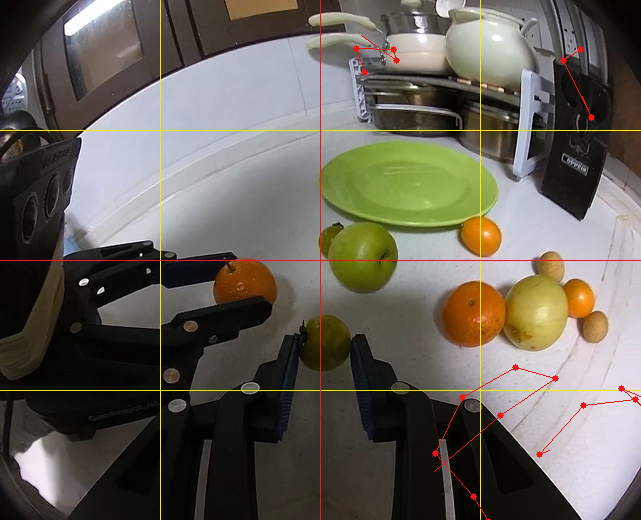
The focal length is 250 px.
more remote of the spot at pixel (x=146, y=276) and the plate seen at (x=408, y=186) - the plate seen at (x=408, y=186)
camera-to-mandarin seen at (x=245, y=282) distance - 0.137 meters
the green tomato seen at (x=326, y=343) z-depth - 0.114 meters
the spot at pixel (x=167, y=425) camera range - 0.052 meters
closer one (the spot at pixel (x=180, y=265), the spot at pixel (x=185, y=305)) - the spot at pixel (x=180, y=265)
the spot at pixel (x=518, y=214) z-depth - 0.215 meters
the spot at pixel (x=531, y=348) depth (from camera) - 0.109 meters
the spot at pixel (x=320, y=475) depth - 0.106 meters
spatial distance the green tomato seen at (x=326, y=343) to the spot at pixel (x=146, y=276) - 0.119 meters
